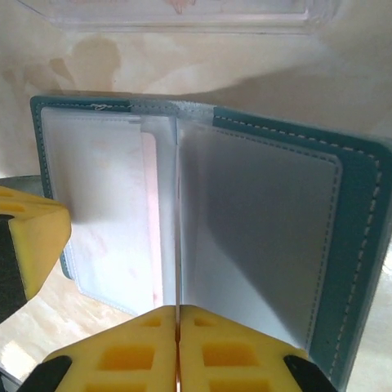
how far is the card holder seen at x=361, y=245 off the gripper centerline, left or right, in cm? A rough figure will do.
Right 5 centimetres
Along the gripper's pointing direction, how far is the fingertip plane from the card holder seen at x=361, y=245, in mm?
11 millimetres
